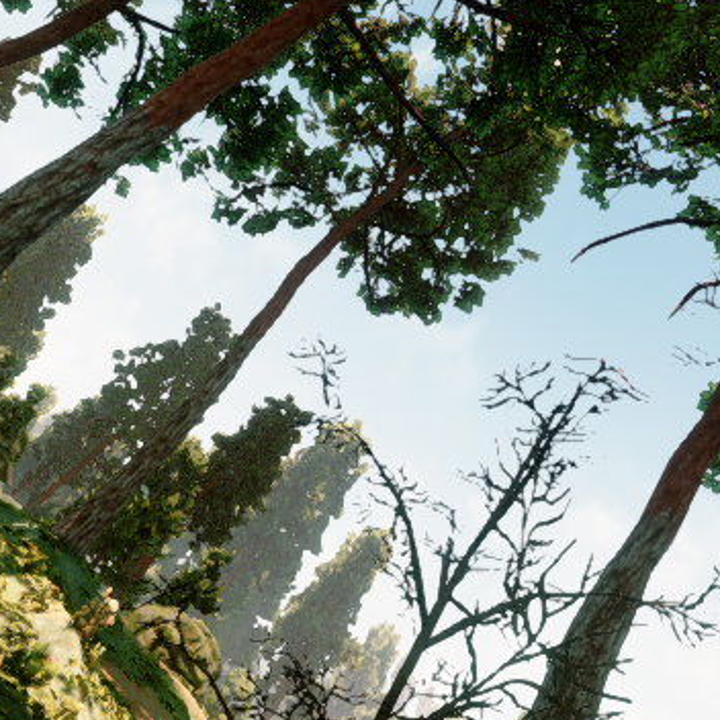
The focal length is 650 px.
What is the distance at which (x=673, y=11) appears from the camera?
1151 cm

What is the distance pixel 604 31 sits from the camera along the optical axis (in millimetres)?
12694

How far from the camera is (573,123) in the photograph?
14276 mm

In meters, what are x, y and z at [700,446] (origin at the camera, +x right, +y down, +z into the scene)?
(5.85, 1.41, 12.30)

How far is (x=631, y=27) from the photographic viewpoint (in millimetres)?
11703

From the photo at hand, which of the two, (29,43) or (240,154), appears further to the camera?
(29,43)

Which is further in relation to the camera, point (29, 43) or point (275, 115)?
point (29, 43)

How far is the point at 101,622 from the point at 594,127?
13784 mm

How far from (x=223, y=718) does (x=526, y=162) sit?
67.7 metres

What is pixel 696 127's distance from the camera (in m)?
14.1

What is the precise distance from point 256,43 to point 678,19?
24.9ft

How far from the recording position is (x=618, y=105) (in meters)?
15.3

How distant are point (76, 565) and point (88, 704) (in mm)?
6082

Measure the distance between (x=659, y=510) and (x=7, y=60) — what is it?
1736 cm

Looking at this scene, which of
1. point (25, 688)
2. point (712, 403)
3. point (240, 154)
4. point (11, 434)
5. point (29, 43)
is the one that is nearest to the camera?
point (25, 688)

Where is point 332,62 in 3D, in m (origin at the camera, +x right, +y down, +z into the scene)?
(-0.63, -6.44, 13.42)

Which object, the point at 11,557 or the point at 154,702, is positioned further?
the point at 154,702

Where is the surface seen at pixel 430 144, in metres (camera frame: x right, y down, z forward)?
(1.91, -6.17, 18.14)

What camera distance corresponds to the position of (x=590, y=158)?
13969 mm

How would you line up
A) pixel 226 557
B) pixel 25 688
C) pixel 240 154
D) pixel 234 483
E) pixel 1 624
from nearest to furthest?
pixel 25 688, pixel 1 624, pixel 240 154, pixel 226 557, pixel 234 483

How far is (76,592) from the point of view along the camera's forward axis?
15.7 metres

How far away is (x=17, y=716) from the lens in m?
8.97

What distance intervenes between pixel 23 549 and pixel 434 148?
14.3 m
